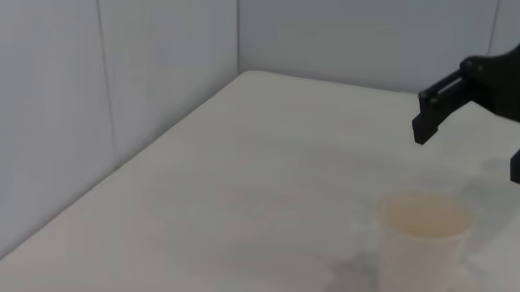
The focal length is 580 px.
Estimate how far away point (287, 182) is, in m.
0.648
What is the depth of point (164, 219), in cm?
57.2
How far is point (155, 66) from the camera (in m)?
0.714
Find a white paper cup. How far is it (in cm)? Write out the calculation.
Position in the image: (426, 229)
Edges: (379, 255), (460, 255)
Apparent size = 460 - 379 = 81 px
Physical size ~ 6.1 cm
Depth = focal length * physical size / apparent size = 580 * 6.1 / 81 = 43.7 cm
